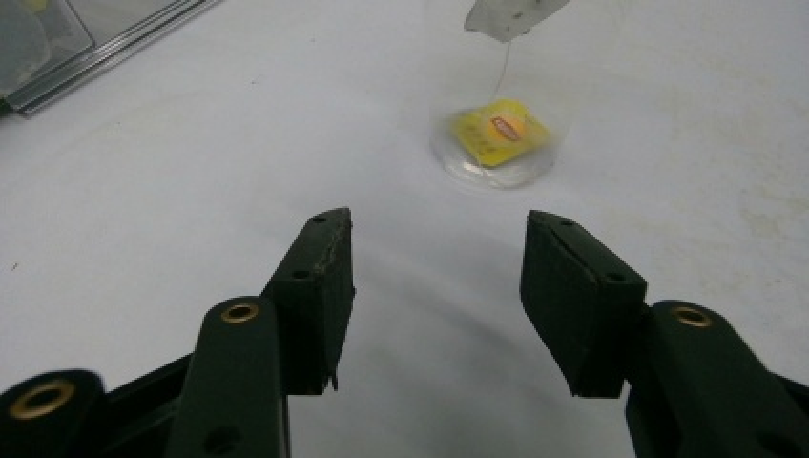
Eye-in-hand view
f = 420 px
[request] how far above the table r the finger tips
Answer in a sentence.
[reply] The fingertips are 1.9 centimeters off the table.
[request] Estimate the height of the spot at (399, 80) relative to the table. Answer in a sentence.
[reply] The spot at (399, 80) is 0.0 centimeters above the table.
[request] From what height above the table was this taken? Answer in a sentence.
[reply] The camera is 11.4 centimeters above the table.
